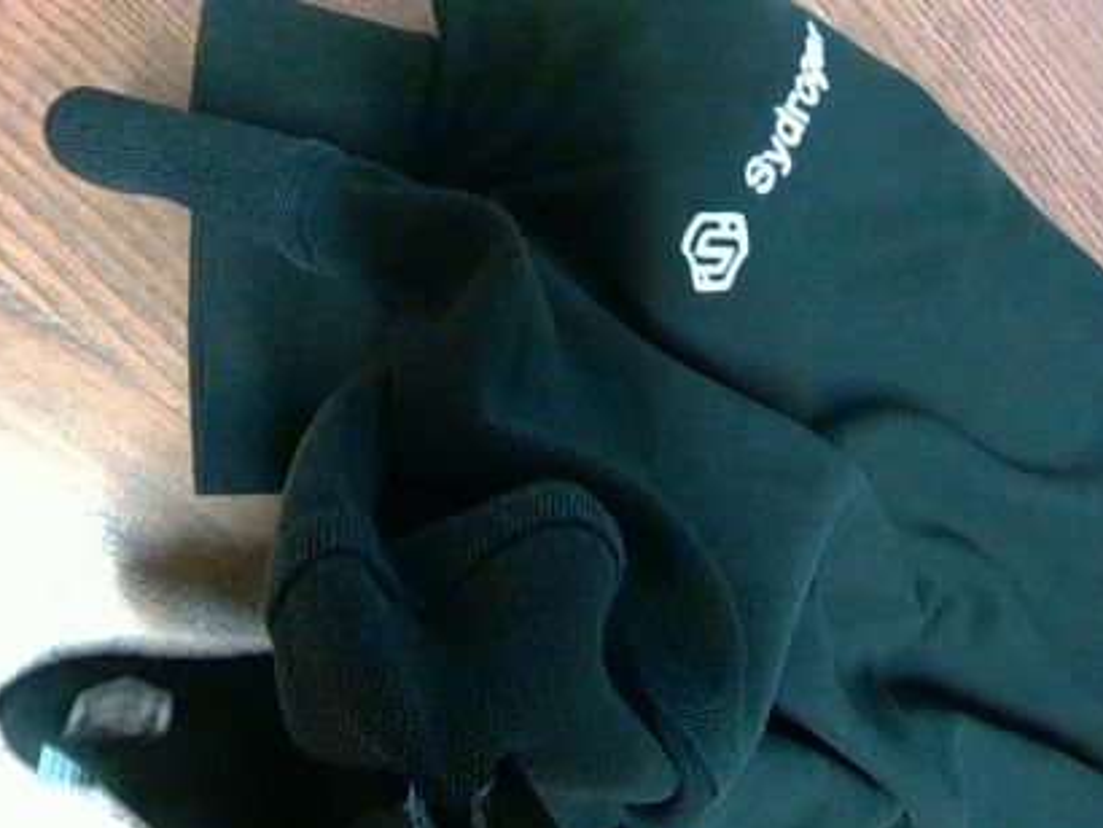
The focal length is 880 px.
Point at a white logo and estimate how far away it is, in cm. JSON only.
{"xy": [719, 243], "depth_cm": 26.2}
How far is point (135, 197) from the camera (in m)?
0.242
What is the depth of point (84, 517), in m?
0.237
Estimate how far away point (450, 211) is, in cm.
22.1
